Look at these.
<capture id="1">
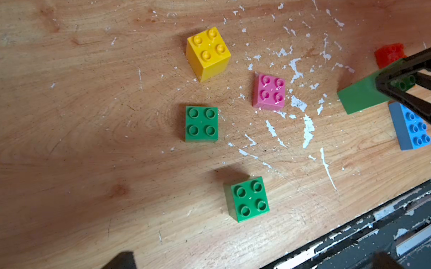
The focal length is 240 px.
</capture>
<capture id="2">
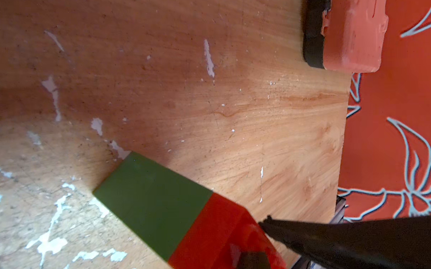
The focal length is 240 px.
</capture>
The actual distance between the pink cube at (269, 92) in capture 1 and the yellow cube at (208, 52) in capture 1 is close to 8 cm.
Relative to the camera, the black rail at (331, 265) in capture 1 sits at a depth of 26 cm.
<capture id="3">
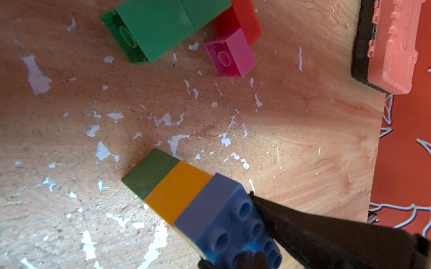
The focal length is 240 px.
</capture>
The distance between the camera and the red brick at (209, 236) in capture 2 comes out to 10 cm.
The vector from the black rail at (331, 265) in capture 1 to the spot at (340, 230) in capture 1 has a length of 4 cm.
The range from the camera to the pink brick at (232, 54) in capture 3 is 18 cm.
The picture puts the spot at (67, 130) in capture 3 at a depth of 16 cm.
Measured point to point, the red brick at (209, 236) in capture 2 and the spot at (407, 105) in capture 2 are 52 cm apart.
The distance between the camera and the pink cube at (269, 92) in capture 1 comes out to 26 cm.
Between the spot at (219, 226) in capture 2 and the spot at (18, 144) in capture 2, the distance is 10 cm.
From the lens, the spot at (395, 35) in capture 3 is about 33 cm away.
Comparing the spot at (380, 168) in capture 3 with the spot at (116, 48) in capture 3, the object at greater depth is the spot at (380, 168) in capture 3.
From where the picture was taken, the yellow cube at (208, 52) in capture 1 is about 23 cm away.
